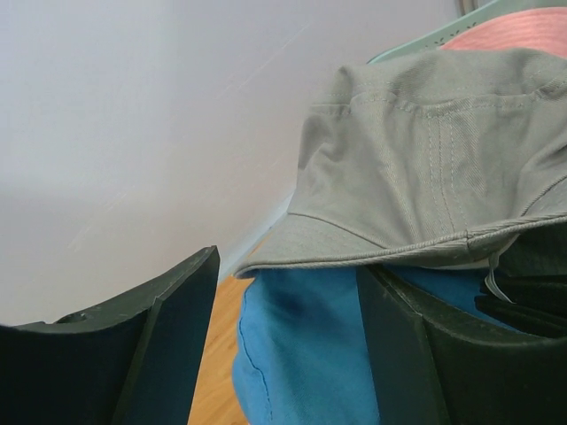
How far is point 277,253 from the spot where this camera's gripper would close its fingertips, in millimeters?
11

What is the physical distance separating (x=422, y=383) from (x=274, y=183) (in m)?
0.61

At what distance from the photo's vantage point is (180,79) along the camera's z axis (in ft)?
1.70

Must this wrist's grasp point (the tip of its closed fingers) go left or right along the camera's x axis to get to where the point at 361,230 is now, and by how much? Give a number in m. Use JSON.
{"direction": "right", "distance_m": 0.033}

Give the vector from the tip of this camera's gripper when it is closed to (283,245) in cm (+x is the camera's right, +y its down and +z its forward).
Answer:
(-0.2, -0.4, 1.5)

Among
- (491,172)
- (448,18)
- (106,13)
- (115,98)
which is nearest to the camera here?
(491,172)

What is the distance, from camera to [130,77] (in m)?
0.48

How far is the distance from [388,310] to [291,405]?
86mm

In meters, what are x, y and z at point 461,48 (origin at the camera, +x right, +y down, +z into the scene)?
(0.250, -0.244, 0.498)

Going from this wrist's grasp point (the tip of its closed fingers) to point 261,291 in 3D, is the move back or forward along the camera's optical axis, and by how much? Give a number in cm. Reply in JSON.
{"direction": "forward", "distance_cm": 4.1}

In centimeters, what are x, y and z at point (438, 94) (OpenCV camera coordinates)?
(7.5, -6.1, 17.2)

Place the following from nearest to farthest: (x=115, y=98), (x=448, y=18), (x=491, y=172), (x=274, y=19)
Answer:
(x=491, y=172), (x=115, y=98), (x=274, y=19), (x=448, y=18)

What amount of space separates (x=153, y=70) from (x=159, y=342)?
0.50m

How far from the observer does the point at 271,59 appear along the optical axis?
577 millimetres

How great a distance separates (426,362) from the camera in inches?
2.90

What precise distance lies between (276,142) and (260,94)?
92 mm

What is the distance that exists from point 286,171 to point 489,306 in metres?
0.57

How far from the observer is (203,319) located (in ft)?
0.42

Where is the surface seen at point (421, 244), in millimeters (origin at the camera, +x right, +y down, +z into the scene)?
(48, 11, 125)

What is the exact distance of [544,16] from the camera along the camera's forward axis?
450mm

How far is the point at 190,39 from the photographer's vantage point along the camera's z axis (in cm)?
50.4

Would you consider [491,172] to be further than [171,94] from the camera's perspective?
No

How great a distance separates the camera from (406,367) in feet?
0.28

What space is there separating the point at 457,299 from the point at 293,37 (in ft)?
1.83

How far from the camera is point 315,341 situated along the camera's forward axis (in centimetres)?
16.9

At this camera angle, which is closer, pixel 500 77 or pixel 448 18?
pixel 500 77

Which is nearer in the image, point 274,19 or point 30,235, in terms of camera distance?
point 30,235
